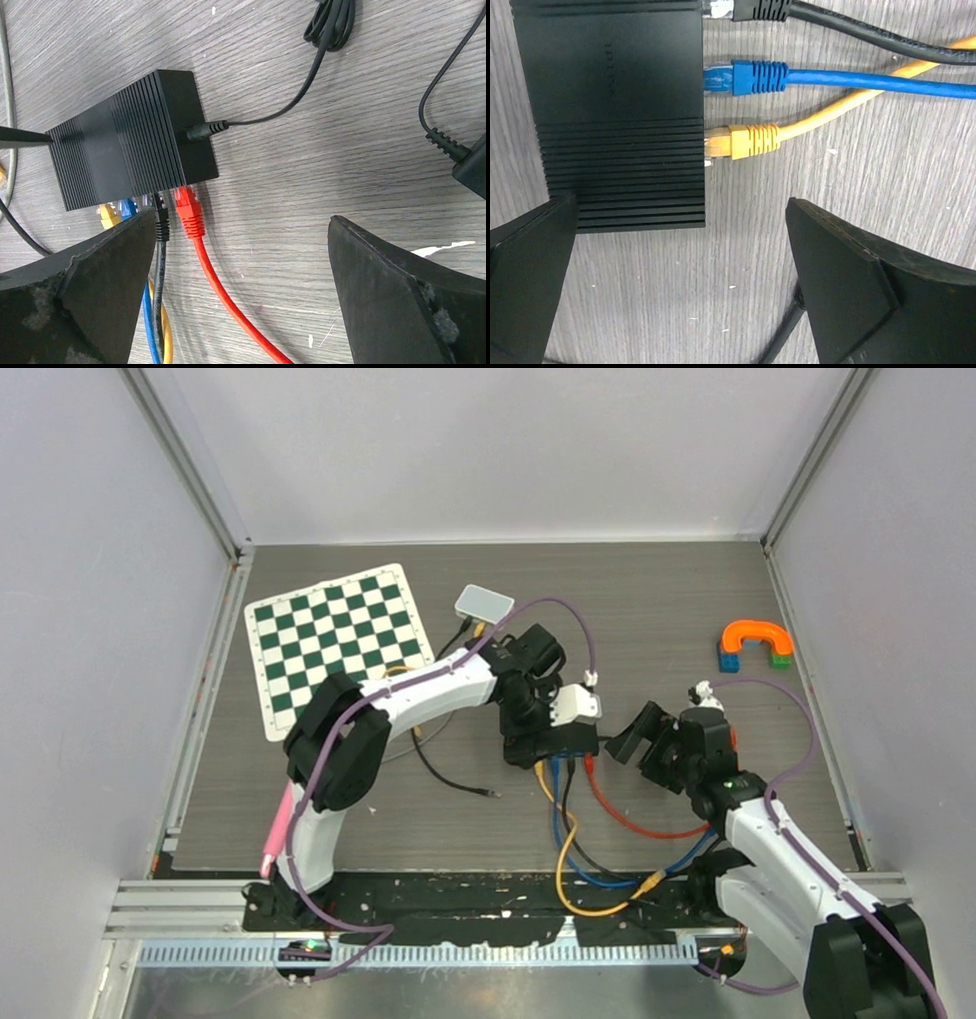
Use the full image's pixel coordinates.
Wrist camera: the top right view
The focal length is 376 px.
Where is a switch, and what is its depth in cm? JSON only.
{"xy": [615, 78], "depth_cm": 13.7}
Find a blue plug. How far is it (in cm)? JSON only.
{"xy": [753, 78], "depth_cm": 14.7}
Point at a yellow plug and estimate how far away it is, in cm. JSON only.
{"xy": [749, 141], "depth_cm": 16.0}
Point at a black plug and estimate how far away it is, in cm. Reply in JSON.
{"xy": [757, 3], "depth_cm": 13.7}
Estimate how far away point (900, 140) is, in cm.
18.2
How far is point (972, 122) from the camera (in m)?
0.180
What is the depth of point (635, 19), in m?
0.128
